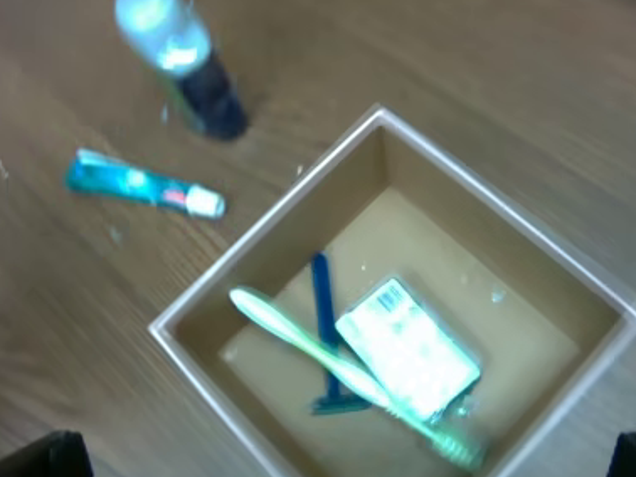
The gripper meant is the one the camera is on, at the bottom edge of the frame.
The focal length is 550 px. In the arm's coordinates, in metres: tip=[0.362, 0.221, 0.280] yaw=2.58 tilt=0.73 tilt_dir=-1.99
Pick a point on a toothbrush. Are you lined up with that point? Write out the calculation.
Toothbrush: pixel (271, 319)
Spot straight below the gripper: (395, 440)
Offset right in the picture ≈ -0.074 m
Offset up in the picture ≈ 0.072 m
Picture right, in the arm's axes = (cos(yaw), sin(yaw)) = (cos(2.58), sin(2.58)) = (-0.846, 0.533)
Picture up, in the arm's axes = (-sin(yaw), cos(yaw)) = (-0.533, -0.846)
Move = offset right * picture right + offset up * picture up = -0.074 * (-0.846, 0.533) + 0.072 * (-0.533, -0.846) = (0.024, -0.100) m
New position = tip + move = (0.362, 0.221) + (0.024, -0.100) = (0.386, 0.121) m
Distance to move = sqrt(0.024^2 + (-0.100)^2) = 0.103 m
Lined up (within 0.02 m)? 0.103 >= 0.02, so no
